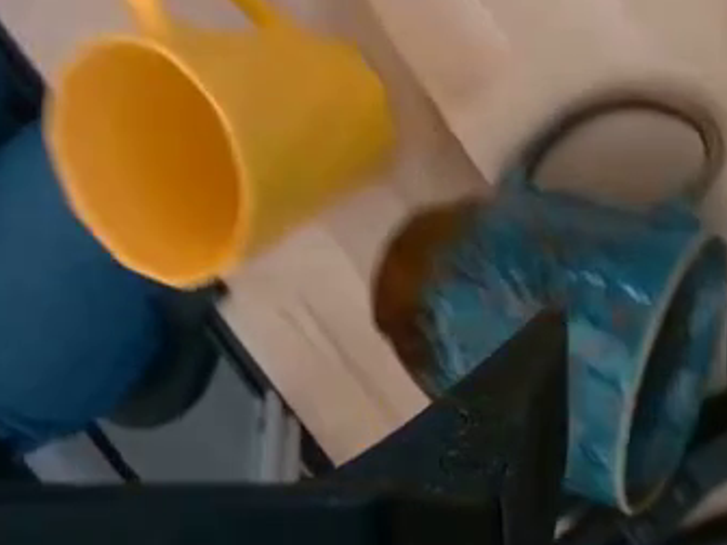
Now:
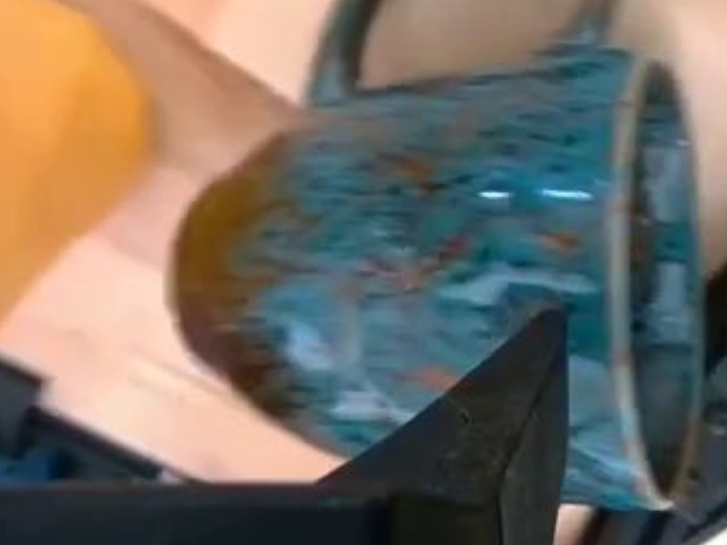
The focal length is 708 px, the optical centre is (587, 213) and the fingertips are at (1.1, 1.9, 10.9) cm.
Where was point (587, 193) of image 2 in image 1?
[648, 299]
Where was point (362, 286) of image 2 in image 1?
[507, 303]
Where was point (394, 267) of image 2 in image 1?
[523, 297]
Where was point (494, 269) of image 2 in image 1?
[578, 319]
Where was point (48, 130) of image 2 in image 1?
[343, 145]
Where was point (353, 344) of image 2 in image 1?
[480, 336]
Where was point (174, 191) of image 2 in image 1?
[382, 205]
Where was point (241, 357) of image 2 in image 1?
[410, 317]
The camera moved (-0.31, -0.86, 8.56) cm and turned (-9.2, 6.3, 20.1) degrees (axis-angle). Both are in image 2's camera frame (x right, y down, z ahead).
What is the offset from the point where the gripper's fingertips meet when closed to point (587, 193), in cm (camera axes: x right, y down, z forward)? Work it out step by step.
Same point in image 1: (648, 299)
Lens distortion: small, but the point shifts too little to triangulate reliably
Depth by eye ≈ 11.3 cm
Right of the camera = (x - centre x) × depth / focal length = (587 - 587) × 11.3 / 708 = 0.0 cm
Down from the camera = (y - centre y) × depth / focal length = (193 - 213) × 11.3 / 708 = -0.3 cm
From the fingertips = (right, down, depth) - fingertips = (0.0, -0.3, 11.3) - (1.1, 1.9, 10.9) = (-1.1, -2.2, 0.4) cm
Between the fingers? no
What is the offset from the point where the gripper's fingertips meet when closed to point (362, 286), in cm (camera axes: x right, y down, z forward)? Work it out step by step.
Same point in image 1: (507, 303)
Lens distortion: small
Without the rotation = (507, 303) rotated by (9.2, -6.3, -20.1) degrees = (446, 227)
Parallax in x = 446 - 362 = 84 px
Pixels from centre = 446 - 587 = -141 px
Depth = (focal length × move right - pixels from centre × move ahead) / parallax = (708 × (-0.31) - (-141) × 8.56) / 84 = (-219.48 - (-1206.96)) / 84 = 987.48 / 84 = 11.8 cm
Right of the camera = (x - centre x) × depth / focal length = (362 - 587) × 11.8 / 708 = -3.8 cm
Down from the camera = (y - centre y) × depth / focal length = (286 - 213) × 11.8 / 708 = 1.2 cm
From the fingertips = (right, down, depth) - fingertips = (-3.8, 1.2, 11.8) - (1.1, 1.9, 10.9) = (-4.9, -0.7, 0.9) cm
Between the fingers? maybe
